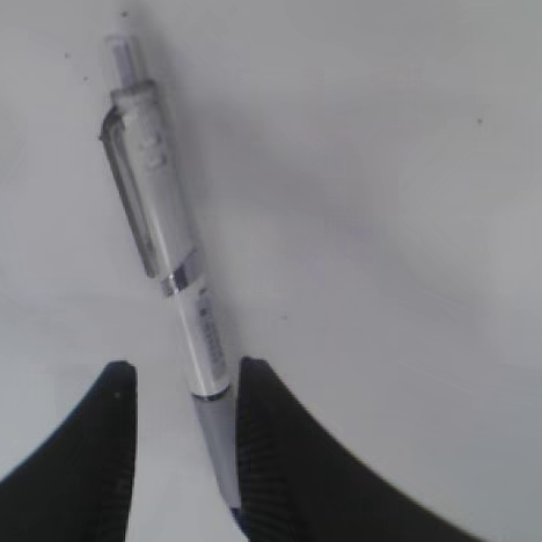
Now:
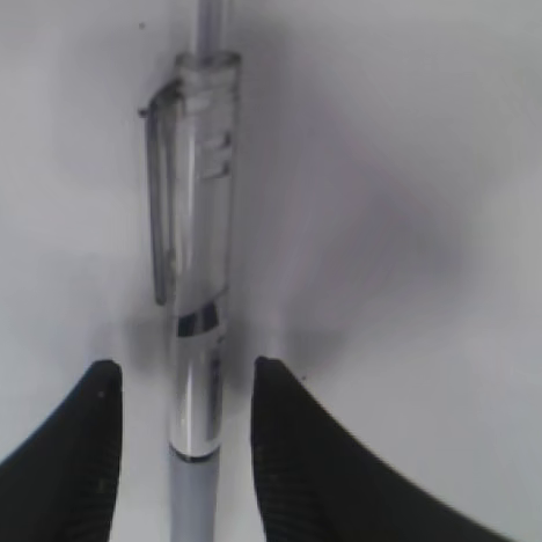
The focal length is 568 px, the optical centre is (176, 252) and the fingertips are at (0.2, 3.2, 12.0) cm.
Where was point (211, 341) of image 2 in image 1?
[193, 294]
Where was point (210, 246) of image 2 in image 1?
[170, 218]
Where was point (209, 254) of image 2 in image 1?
[171, 225]
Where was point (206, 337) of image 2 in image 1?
[188, 292]
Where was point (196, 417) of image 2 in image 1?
[201, 361]
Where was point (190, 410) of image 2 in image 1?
[194, 356]
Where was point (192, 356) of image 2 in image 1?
[182, 310]
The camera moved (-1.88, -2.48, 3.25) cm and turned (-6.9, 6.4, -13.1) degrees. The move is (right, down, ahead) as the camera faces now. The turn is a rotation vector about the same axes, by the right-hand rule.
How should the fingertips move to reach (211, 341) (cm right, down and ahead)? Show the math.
Same point in image 1: (193, 294)
Lens distortion: small
Corrected for the turn = (193, 294) rotated by (6.9, -6.4, 13.1) degrees = (128, 222)
Parallax in y = 222 - 341 = -119 px
Pixels from centre = 222 - 252 = -30 px
Depth = (focal length · move down - pixels from centre · move ahead) / parallax = (568 · (-2.48) - (-30) · 3.25) / (-119) = (-1408.64 - (-97.5)) / (-119) = -1311.14 / (-119) = 11.0 cm
Right of the camera = (x - centre x) · depth / focal length = (211 - 176) · 11.0 / 568 = 0.7 cm
Down from the camera = (y - centre y) · depth / focal length = (341 - 252) · 11.0 / 568 = 1.7 cm
Offset = (right, down, depth) - fingertips = (0.7, 1.7, 11.0) - (0.2, 3.2, 12.0) = (0.5, -1.5, -1.0) cm
Between the fingers? maybe
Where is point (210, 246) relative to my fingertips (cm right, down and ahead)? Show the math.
Same point in image 1: (170, 218)
Lens distortion: small
Corrected for the turn = (170, 218) rotated by (6.9, -6.4, 13.1) degrees = (122, 141)
Parallax in y = 141 - 246 = -105 px
Pixels from centre = 141 - 252 = -111 px
Depth = (focal length · move down - pixels from centre · move ahead) / parallax = (568 · (-2.48) - (-111) · 3.25) / (-105) = (-1408.64 - (-360.75)) / (-105) = -1047.89 / (-105) = 10.0 cm
Right of the camera = (x - centre x) · depth / focal length = (210 - 176) · 10.0 / 568 = 0.6 cm
Down from the camera = (y - centre y) · depth / focal length = (246 - 252) · 10.0 / 568 = -0.1 cm
Offset = (right, down, depth) - fingertips = (0.6, -0.1, 10.0) - (0.2, 3.2, 12.0) = (0.4, -3.3, -2.0) cm
Between the fingers? no
